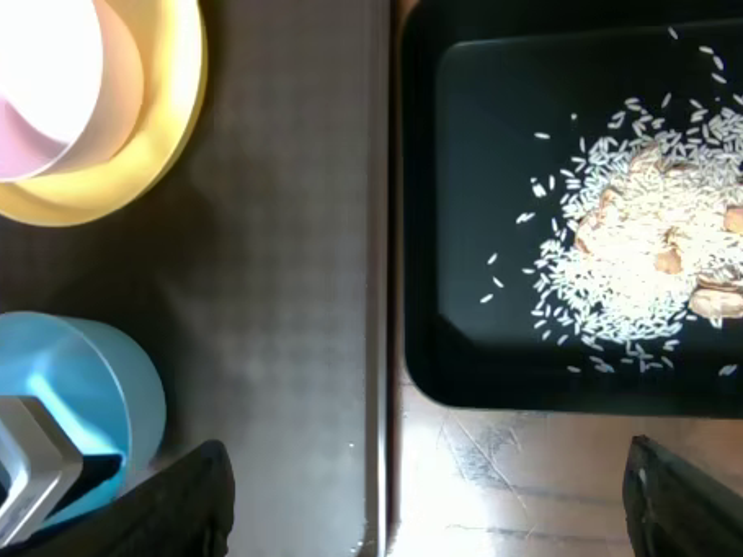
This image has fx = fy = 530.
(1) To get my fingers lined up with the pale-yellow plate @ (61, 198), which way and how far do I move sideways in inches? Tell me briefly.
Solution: Best guess: 8.3 inches to the left.
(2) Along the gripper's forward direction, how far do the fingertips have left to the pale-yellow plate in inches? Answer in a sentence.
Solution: That'd be 9.0 inches.
